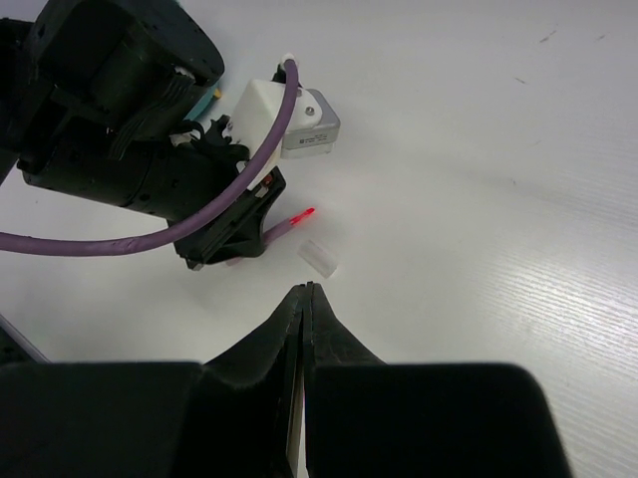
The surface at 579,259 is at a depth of 28.7 centimeters.
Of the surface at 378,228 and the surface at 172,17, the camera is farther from the surface at 378,228.
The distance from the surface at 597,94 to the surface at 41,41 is 39.3 centimeters.
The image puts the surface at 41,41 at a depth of 16.7 centimeters.
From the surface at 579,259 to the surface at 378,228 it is 15.6 centimeters.
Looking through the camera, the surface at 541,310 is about 28.3 centimeters away.
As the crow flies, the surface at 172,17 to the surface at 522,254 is 28.0 centimeters.
